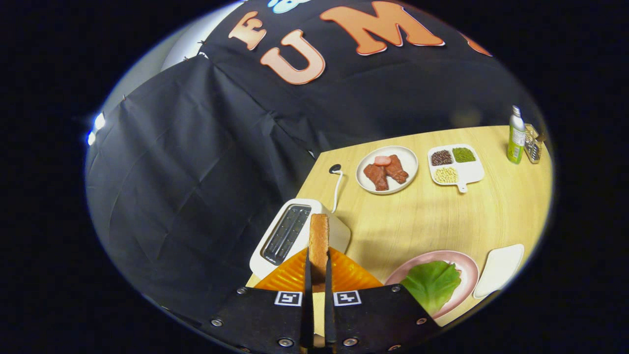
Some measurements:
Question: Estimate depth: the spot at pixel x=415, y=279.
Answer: 8.4 in.

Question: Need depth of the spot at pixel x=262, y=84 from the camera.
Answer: 29.2 in.

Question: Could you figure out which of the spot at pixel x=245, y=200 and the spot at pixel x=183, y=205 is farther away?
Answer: The spot at pixel x=245, y=200.

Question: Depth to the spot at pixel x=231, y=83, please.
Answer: 29.3 in.

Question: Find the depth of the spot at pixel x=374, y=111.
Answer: 25.0 in.

